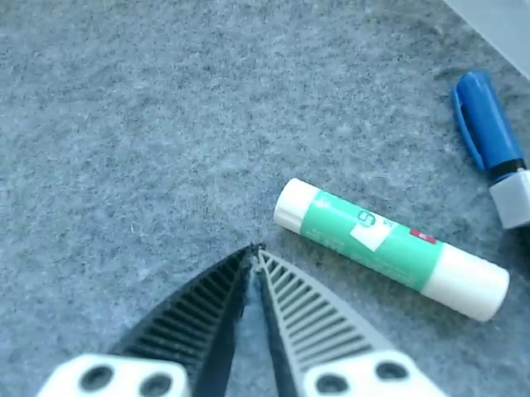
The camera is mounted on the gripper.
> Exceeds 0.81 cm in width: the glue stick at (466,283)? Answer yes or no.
Yes.
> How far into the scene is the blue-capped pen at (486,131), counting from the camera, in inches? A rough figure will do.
6
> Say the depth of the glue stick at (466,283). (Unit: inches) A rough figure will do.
5
